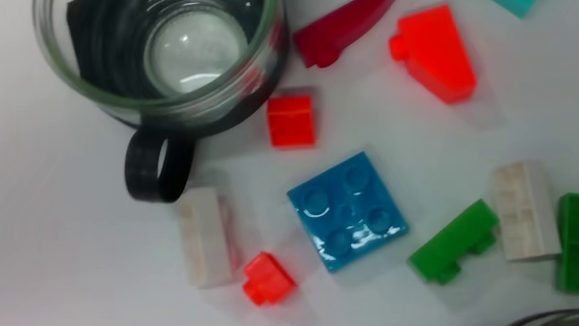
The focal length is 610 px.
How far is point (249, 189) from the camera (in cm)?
22.8
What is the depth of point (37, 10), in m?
0.19
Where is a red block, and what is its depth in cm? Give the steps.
Position in the image: (428, 43)
Endpoints: (414, 14), (447, 102)
Size in the image = √((447 − 414)² + (102 − 14)²) = 94 px
Actual size ≈ 3.5 cm
Distance from the camera = focal length × actual size / size in the image = 610 × 3.5 / 94 = 22.7 cm
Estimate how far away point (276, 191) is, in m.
0.23
